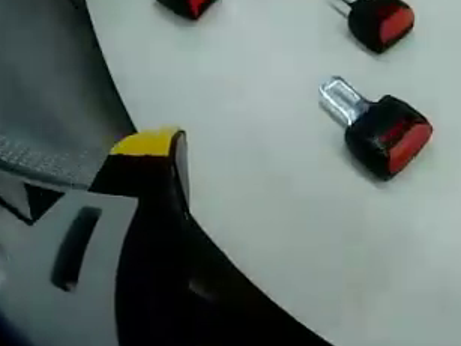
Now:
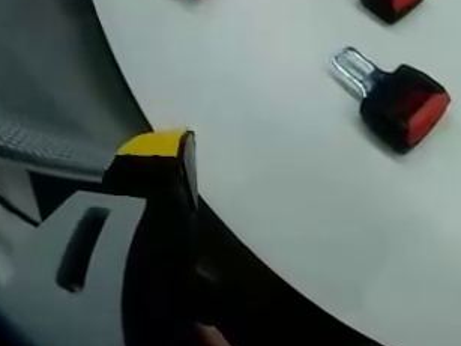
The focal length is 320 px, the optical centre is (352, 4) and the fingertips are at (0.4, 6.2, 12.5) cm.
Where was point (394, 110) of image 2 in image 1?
[377, 139]
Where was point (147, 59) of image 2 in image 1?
[144, 82]
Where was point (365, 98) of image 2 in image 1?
[350, 127]
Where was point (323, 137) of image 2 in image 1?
[310, 164]
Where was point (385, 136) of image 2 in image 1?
[368, 164]
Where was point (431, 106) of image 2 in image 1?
[413, 135]
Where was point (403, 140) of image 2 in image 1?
[385, 168]
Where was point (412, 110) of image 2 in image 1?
[394, 140]
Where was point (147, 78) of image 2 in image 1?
[143, 99]
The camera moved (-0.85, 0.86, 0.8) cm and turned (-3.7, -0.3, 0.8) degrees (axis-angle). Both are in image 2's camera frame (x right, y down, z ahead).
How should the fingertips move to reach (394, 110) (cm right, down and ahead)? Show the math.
Same point in image 1: (377, 139)
Lens distortion: small
With the camera's turn undone = (377, 139) rotated by (3.7, 0.3, -0.8) degrees = (380, 115)
Shift in x = 380 - 394 = -14 px
Pixels from centre = 380 - 352 = 28 px
Depth = (focal length * move right - pixels from centre * move ahead) / shift = (320 * (-0.85) - 28 * 0.8) / (-14) = (-272 - 22.4) / (-14) = -294.4 / (-14) = 21.0 cm
Right of the camera: about 2.9 cm
Down from the camera: about 7.3 cm
From the fingertips = (right, down, depth) - fingertips = (2.9, 7.3, 21.0) - (0.4, 6.2, 12.5) = (2.5, 1.1, 8.5) cm
Would the fingertips close on that exact spot? no
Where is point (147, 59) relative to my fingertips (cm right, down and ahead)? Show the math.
Same point in image 1: (144, 82)
Lens distortion: too large to triangulate
Depth by eye: about 23.9 cm
Right of the camera: about -18.2 cm
Down from the camera: about 4.9 cm
From the fingertips = (right, down, depth) - fingertips = (-18.2, 4.9, 23.9) - (0.4, 6.2, 12.5) = (-18.6, -1.3, 11.4) cm
Would the fingertips close on that exact spot? no
